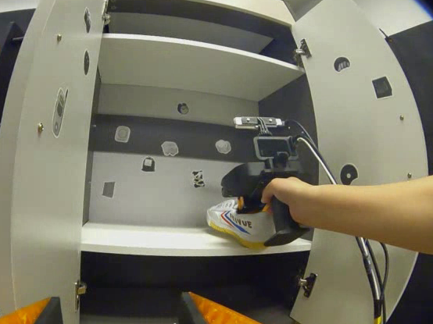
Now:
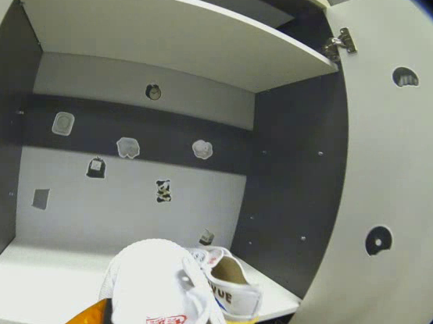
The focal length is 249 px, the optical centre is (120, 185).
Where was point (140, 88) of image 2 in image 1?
[173, 106]
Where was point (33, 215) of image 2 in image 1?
[103, 201]
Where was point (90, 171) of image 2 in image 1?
[144, 167]
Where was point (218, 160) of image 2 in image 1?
[235, 153]
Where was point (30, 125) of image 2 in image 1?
[98, 136]
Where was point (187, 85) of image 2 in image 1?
[206, 101]
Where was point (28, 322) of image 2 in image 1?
[119, 245]
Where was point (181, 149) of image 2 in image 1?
[208, 147]
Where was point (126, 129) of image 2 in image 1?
[167, 136]
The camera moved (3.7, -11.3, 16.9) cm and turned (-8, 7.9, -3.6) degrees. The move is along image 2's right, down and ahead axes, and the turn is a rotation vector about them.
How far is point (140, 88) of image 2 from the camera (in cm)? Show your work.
Same point in image 1: (173, 106)
Lens distortion: too large to triangulate
Depth ≈ 44.1 cm
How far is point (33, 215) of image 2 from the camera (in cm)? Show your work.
Same point in image 1: (103, 201)
Lens distortion: too large to triangulate
Depth ≈ 47.4 cm
